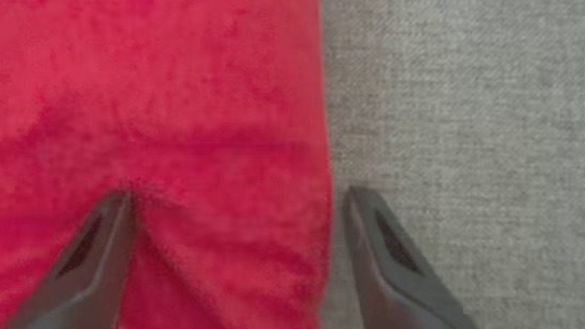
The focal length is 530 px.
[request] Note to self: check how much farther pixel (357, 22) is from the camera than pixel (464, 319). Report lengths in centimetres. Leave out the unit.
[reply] 3.5
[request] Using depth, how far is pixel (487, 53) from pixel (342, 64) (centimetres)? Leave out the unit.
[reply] 2.9
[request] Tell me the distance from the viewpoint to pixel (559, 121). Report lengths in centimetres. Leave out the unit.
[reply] 10.8
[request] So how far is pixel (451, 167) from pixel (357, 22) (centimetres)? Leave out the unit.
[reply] 3.6
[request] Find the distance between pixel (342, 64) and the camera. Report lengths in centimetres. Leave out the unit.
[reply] 11.0
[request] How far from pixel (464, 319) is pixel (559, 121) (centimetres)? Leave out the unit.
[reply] 5.2
